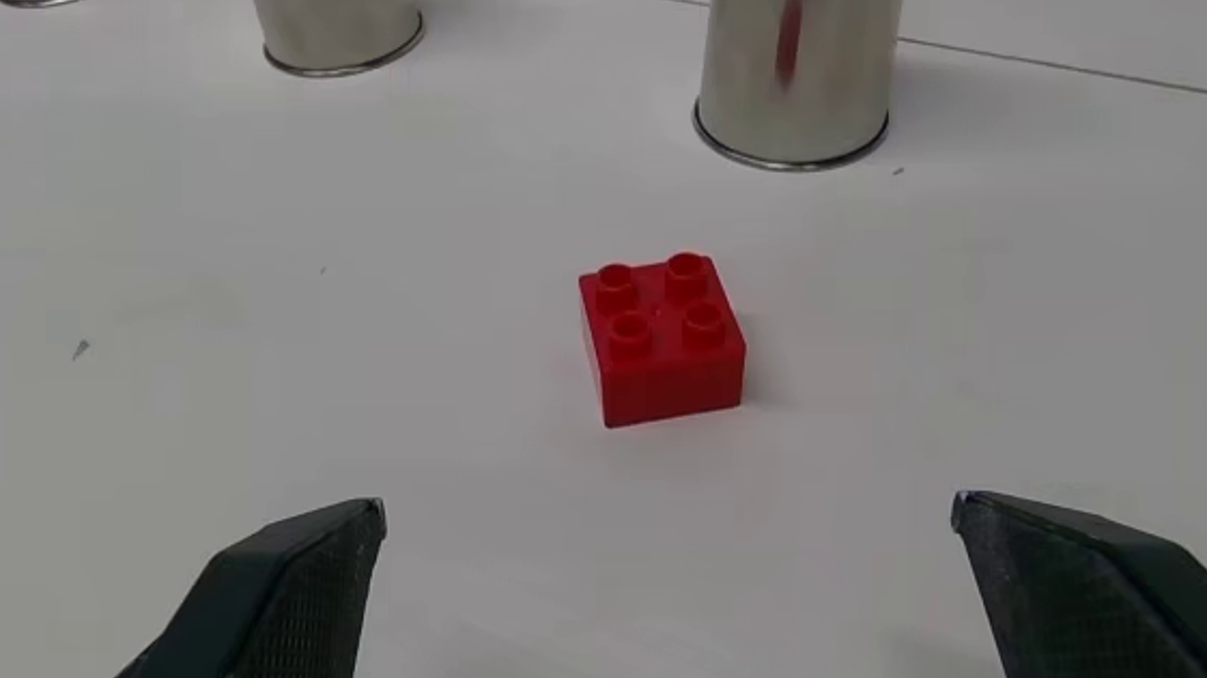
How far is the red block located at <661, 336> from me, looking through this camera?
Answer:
The depth is 18 cm.
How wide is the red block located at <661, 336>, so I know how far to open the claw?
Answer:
About 3 cm.
